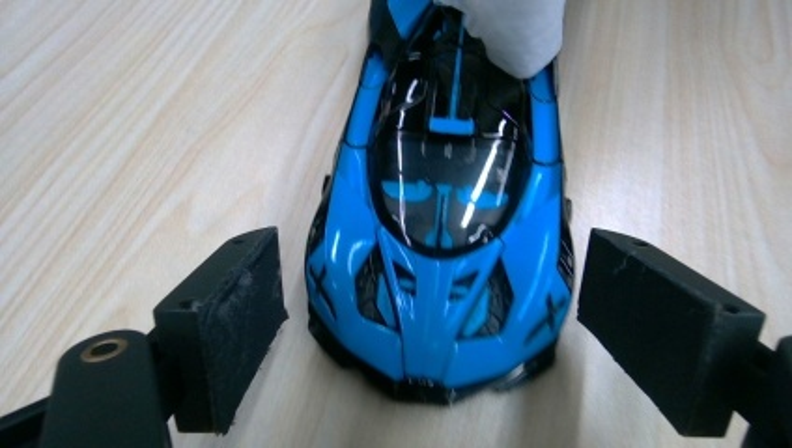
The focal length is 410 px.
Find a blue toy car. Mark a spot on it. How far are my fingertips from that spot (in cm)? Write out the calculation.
Where the fingertips would meet: pixel (430, 251), depth ≈ 11.4 cm
Blue toy car: pixel (441, 258), depth ≈ 8.8 cm
Ahead = object depth - fingertip depth = 8.8 - 11.4 = -2.6 cm
Right of the fingertips ≈ 0.0 cm
Down from the fingertips ≈ 0.0 cm
Distance = sqrt(ahead^2 + right^2 + down^2) = sqrt((-2.6)^2 + 0.0^2 + 0.0^2) = 2.6 cm
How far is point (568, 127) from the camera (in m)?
0.144
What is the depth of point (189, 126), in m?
0.155
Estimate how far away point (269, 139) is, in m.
0.150
